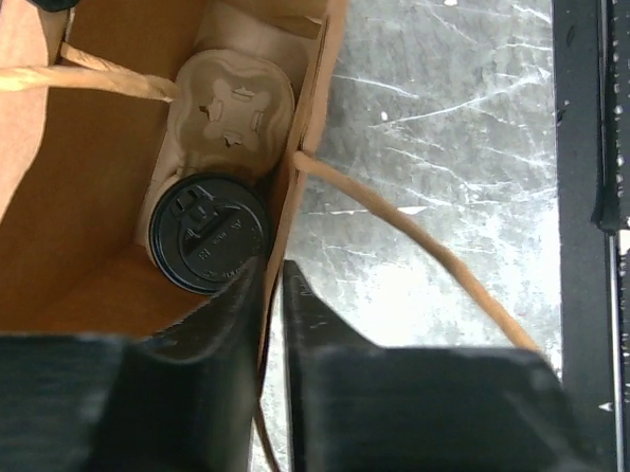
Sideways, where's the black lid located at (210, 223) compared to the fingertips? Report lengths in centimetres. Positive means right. -4.7
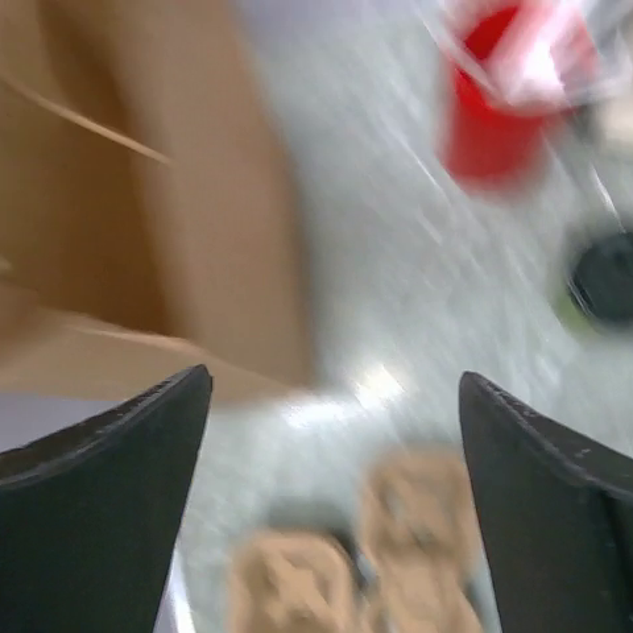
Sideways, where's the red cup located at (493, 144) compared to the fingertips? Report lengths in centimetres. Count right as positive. +12.4
